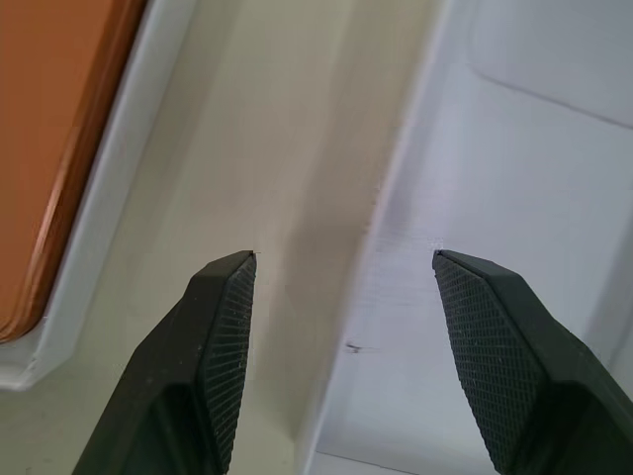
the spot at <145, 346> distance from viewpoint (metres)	0.064
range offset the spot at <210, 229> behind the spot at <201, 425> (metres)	0.068
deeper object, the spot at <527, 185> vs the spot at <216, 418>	spot at <527, 185>
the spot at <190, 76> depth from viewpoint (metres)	0.121
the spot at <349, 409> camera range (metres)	0.139
